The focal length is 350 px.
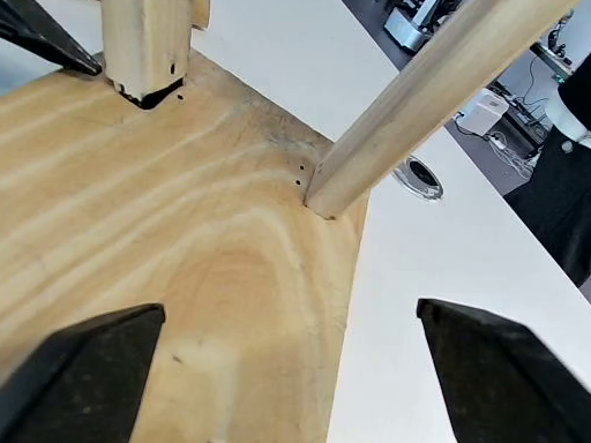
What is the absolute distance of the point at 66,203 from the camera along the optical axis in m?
0.116

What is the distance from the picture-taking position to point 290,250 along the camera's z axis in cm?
14.5

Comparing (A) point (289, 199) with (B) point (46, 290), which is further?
(A) point (289, 199)

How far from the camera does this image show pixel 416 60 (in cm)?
13.6

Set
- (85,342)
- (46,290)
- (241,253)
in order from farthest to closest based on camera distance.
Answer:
(241,253), (46,290), (85,342)

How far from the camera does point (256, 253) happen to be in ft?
0.449

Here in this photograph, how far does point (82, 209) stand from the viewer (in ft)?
0.386

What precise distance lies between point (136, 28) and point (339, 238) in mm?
114

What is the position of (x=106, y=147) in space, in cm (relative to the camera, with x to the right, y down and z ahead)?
(-7.1, -2.7, 13.8)

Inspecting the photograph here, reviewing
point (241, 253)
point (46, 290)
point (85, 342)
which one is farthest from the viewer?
point (241, 253)

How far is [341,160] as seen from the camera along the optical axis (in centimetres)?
15.4

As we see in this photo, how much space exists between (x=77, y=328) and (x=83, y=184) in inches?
2.72

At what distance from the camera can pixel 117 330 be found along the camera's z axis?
73 millimetres

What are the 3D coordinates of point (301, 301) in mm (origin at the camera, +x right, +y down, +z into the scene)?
(2, 31, 131)

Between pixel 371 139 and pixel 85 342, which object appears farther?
pixel 371 139

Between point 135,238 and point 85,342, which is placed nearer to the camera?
point 85,342

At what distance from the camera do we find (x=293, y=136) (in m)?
0.198

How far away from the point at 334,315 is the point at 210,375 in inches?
2.10

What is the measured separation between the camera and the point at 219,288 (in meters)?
0.121

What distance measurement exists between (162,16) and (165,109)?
0.035 m

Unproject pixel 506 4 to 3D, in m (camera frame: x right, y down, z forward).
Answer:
(0.061, -0.063, 0.109)

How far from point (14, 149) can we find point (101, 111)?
0.037m

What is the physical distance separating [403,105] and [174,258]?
3.86 inches
